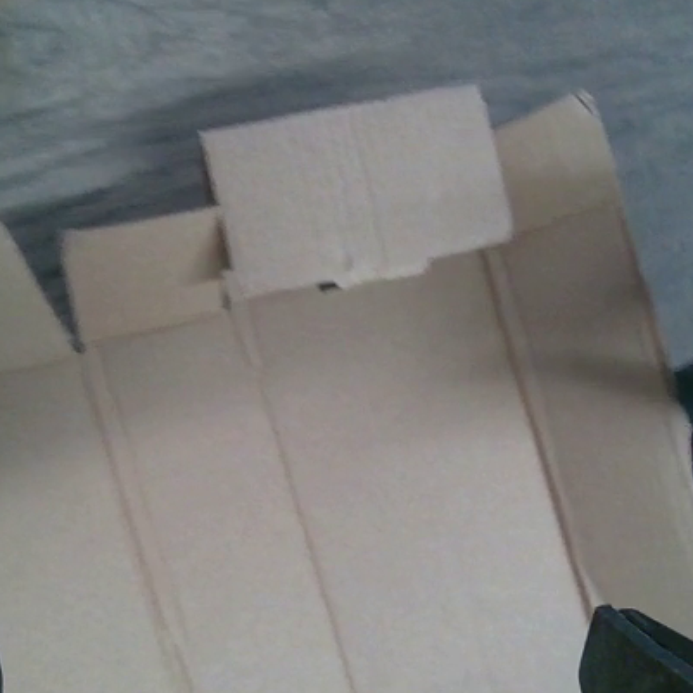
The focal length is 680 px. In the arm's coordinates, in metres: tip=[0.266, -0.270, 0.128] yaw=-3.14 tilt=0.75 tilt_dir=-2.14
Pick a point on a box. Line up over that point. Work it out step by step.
Box: pixel (286, 541)
Spot straight below the gripper: (110, 586)
Gap right in the picture ≈ 0.058 m
Gap up in the picture ≈ 0.012 m
Picture right, in the arm's axes = (cos(yaw), sin(yaw)) = (cos(-3.14), sin(-3.14)) = (-1.000, -0.002)
Picture up, in the arm's axes = (-sin(yaw), cos(yaw)) = (0.002, -1.000)
Move = gap right * picture right + gap up * picture up = 0.058 * (-1.000, -0.002) + 0.012 * (0.002, -1.000) = (-0.058, -0.012) m
Target = tip + move = (0.266, -0.270) + (-0.058, -0.012) = (0.208, -0.282) m
Length of the move = sqrt((-0.058)^2 + (-0.012)^2) = 0.059 m
Already lined up (within 0.02 m)? 0.059 >= 0.02, so no
